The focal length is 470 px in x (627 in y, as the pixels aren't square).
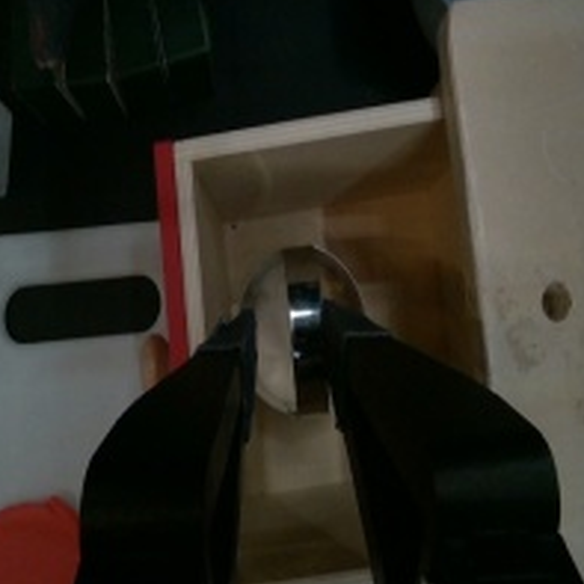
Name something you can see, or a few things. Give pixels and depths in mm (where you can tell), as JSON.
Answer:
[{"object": "metal cutter", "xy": [297, 294]}, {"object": "wooden box", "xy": [552, 161], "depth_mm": 135}]

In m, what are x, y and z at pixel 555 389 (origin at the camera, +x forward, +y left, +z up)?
(0.130, -0.071, -0.020)

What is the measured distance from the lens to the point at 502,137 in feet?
0.443

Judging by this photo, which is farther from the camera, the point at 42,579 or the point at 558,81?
the point at 42,579

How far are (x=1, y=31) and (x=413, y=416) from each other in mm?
267

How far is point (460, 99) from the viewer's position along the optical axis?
0.135m

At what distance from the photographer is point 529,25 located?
13.9 cm

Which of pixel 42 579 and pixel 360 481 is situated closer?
pixel 360 481

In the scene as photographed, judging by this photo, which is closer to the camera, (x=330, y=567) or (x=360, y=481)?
(x=360, y=481)

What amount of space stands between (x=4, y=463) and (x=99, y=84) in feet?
0.491

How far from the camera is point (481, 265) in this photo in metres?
0.132

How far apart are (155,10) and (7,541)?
0.681 ft

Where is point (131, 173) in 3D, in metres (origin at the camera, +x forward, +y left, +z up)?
(0.239, 0.085, 0.047)

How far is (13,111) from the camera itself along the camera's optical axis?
9.40 inches

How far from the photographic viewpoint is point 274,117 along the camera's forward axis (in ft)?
0.778

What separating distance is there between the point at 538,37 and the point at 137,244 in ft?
0.608

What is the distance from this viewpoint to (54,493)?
0.226m

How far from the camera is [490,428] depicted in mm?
80
